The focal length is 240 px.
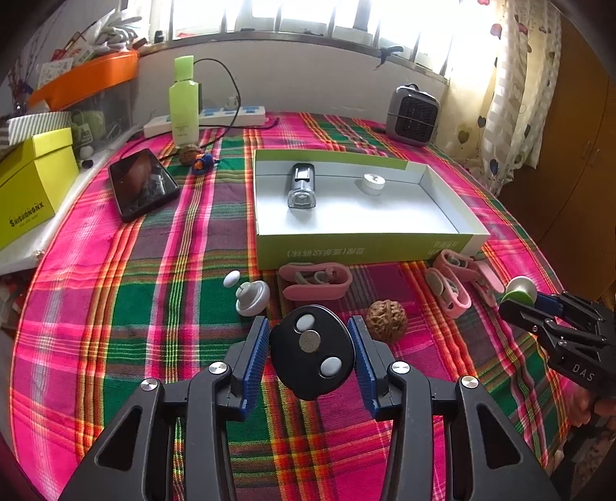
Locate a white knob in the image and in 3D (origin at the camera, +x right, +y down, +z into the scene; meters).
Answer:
[251, 297], at (-0.034, 0.022, 0.141)

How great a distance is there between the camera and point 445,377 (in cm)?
13.6

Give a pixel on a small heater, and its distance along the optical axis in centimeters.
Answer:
(412,115), 40.3 centimeters

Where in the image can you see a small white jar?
[372,183]

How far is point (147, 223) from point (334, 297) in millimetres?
191

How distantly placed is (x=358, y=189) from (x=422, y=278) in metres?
0.13

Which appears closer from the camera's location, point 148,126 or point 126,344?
point 126,344

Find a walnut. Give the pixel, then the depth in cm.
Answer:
(386, 321), 13.9 cm

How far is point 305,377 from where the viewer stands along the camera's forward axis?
9.6cm

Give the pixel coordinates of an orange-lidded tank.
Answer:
[87,83]

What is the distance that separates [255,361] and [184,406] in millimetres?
34

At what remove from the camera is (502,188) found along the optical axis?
78.1 centimetres

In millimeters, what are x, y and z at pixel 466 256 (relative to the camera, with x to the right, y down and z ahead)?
(159, -5, 200)

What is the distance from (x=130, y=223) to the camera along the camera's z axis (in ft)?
0.63

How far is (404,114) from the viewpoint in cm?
40.3

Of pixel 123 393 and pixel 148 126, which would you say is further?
pixel 148 126

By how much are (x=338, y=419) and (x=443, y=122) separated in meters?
0.88

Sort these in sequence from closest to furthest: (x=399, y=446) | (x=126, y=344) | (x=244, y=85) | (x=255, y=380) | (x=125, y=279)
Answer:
1. (x=399, y=446)
2. (x=255, y=380)
3. (x=126, y=344)
4. (x=125, y=279)
5. (x=244, y=85)

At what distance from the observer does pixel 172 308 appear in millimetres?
146

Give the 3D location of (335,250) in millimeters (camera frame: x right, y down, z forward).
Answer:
(20, -8, 171)

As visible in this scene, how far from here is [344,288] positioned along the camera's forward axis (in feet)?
0.52

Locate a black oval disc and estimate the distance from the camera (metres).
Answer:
(311, 353), 0.099 metres

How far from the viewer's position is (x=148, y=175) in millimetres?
230
